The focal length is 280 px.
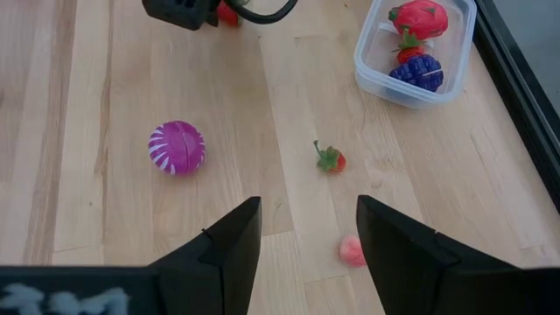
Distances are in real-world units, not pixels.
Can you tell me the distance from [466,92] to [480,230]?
177 mm

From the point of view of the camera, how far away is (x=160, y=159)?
26.9cm

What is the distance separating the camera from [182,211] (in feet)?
0.95

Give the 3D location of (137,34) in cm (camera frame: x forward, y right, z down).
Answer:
(36.5, -18.8, -16.3)

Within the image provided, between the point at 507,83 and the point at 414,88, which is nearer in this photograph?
the point at 414,88

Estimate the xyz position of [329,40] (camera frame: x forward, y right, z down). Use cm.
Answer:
(38.0, 6.4, -16.0)

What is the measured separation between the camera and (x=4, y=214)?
0.28 meters

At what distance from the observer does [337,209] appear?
11.85 inches

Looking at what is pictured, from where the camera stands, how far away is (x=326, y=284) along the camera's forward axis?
0.27 metres

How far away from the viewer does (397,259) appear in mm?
74

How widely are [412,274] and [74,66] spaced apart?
16.55 inches

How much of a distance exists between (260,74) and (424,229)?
1.026 feet

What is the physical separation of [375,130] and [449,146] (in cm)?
9.0

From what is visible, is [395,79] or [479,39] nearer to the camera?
[395,79]

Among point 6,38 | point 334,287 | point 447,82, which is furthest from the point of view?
point 6,38

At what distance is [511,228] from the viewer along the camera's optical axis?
30.5 cm

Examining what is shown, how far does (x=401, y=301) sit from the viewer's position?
0.241 ft
